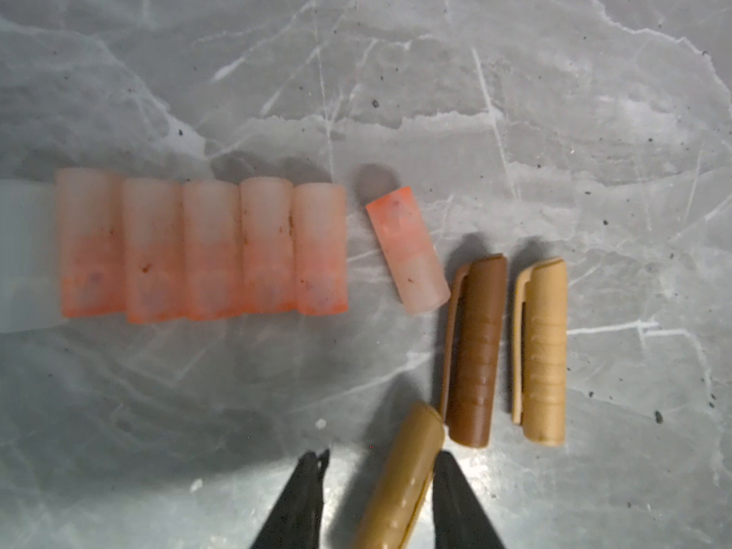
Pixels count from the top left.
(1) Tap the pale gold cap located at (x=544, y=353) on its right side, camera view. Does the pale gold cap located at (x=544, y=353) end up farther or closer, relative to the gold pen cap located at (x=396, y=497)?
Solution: Closer
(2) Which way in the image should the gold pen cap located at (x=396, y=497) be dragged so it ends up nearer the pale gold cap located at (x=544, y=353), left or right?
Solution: Right
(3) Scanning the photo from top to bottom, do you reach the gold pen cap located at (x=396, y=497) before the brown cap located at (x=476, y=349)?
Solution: No
